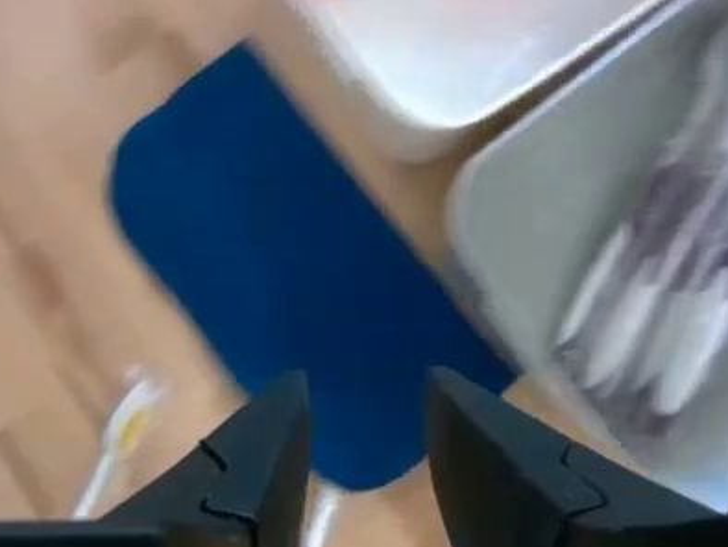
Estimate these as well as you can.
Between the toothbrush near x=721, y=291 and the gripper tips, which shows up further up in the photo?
The toothbrush near x=721, y=291 is further up in the photo.
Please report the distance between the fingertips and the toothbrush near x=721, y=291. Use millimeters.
Close to 183 mm.
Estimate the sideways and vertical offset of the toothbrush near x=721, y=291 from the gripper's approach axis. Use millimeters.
Go 140 mm right and 22 mm down.
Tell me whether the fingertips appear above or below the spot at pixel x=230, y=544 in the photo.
The fingertips appear above the spot at pixel x=230, y=544 in the photo.
